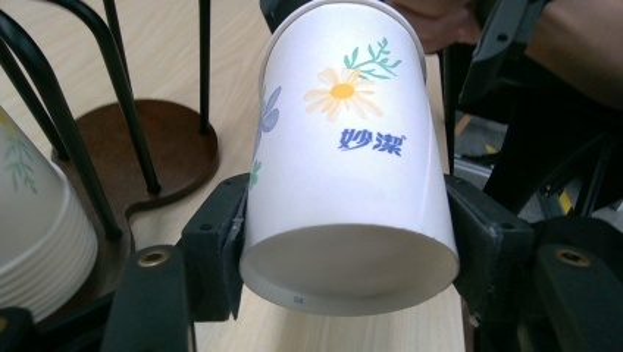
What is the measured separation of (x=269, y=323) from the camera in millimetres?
177

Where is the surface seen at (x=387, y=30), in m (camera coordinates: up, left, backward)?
(0.042, -0.022, -0.092)

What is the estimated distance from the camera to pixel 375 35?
88 millimetres

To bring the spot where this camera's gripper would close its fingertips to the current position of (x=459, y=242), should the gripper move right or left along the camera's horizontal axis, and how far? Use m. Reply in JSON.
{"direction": "right", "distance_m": 0.025}

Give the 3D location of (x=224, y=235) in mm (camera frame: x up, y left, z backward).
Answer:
(-12, 18, -66)

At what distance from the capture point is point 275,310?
18.2 centimetres

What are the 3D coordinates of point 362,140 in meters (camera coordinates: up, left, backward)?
(0.008, -0.010, -0.067)

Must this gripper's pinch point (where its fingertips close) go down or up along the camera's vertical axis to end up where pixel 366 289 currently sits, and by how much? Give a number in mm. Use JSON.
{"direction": "down", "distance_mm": 21}

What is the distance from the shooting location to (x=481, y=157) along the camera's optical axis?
138.0 centimetres

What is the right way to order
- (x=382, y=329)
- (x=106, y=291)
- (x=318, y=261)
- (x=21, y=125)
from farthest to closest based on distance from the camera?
1. (x=21, y=125)
2. (x=382, y=329)
3. (x=106, y=291)
4. (x=318, y=261)

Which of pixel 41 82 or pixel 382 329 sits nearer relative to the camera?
pixel 41 82

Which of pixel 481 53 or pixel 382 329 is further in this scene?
pixel 382 329

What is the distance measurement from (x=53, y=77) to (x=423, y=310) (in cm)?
21.9

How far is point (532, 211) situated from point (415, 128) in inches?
62.20

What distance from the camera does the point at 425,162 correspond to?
7.1cm

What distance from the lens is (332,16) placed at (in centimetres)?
9.2

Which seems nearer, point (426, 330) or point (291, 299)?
point (291, 299)

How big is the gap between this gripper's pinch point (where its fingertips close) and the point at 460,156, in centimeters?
142.6

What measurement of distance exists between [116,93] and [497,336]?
0.561 ft

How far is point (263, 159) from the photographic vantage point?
7.6 centimetres

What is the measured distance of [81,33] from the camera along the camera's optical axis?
1.073 feet

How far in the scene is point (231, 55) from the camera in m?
0.358

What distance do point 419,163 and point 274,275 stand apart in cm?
4.2

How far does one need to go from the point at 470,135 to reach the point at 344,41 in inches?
64.38

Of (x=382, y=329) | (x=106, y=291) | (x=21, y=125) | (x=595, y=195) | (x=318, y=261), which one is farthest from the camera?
(x=595, y=195)

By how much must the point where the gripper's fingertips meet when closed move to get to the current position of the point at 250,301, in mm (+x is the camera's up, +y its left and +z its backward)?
(-64, 45, -69)

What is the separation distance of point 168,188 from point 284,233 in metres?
0.175
